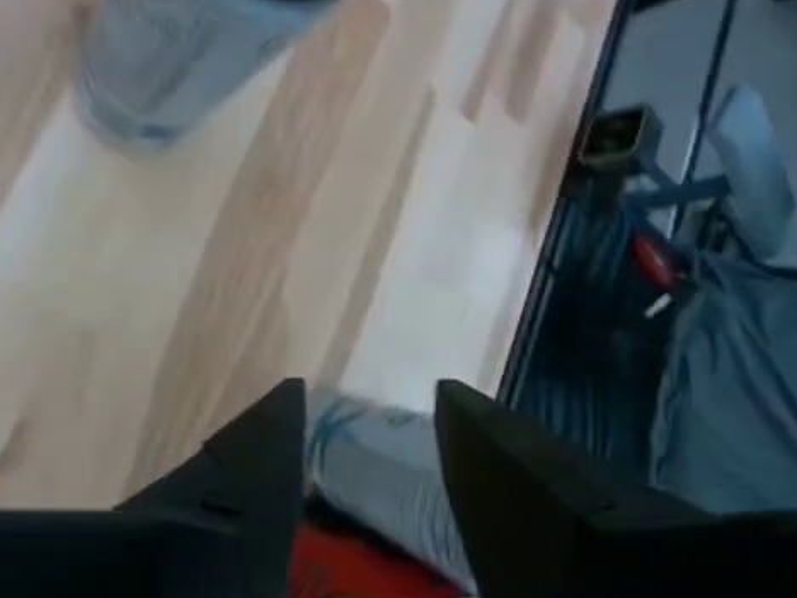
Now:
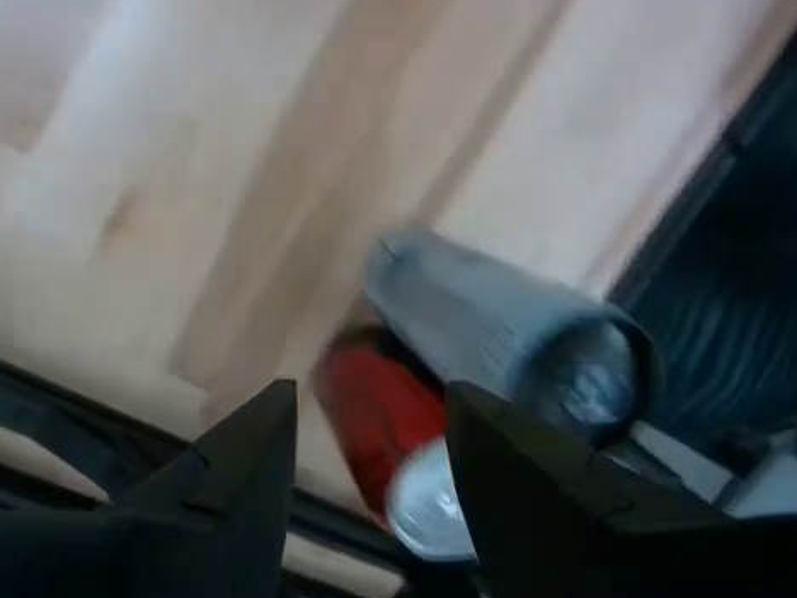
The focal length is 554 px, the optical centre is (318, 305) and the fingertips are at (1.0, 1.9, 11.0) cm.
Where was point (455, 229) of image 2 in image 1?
[357, 383]
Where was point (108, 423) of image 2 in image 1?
out of view
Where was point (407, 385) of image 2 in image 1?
[367, 561]
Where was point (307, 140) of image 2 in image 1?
[211, 323]
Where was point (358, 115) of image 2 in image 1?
[254, 295]
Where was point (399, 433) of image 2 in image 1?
out of view
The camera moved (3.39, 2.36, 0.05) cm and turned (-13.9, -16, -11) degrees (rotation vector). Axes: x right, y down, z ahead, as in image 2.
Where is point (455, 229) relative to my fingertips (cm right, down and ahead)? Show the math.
In image 1: (357, 383)
Lens distortion: small
With the camera's turn undone = (357, 383) rotated by (13.9, 16, 11) degrees = (515, 270)
Disparity in x = 515 − 455 = 60 px
Pixels from centre = 515 − 318 = 197 px
Depth = (focal length × move right − pixels from centre × move ahead) ÷ disparity = (554 × 3.39 − 197 × 0.05) ÷ 60 = (1878.06 − 9.85) ÷ 60 = 1868.21 ÷ 60 = 31.1 cm
Right of the camera = (x − centre x) × depth ÷ focal length = (455 − 318) × 31.1 ÷ 554 = 7.7 cm
Down from the camera = (y − centre y) × depth ÷ focal length = (229 − 305) × 31.1 ÷ 554 = -4.3 cm
Offset = (right, down, depth) − fingertips = (7.7, -4.3, 31.1) − (1.0, 1.9, 11.0) = (6.7, -6.2, 20.1) cm
Would the fingertips close on that exact spot? no
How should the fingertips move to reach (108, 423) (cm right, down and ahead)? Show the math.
In image 1: out of view, so can't triangulate
Estimated depth ≈ 29.0 cm
Right of the camera = (x − centre x) × depth ÷ focal length = (108 − 318) × 29.0 ÷ 554 = -11.0 cm
Down from the camera = (y − centre y) × depth ÷ focal length = (423 − 305) × 29.0 ÷ 554 = 6.2 cm
Offset = (right, down, depth) − fingertips = (-11.0, 6.2, 29.0) − (1.0, 1.9, 11.0) = (-12.0, 4.3, 18.0) cm
Would the fingertips close on that exact spot? no
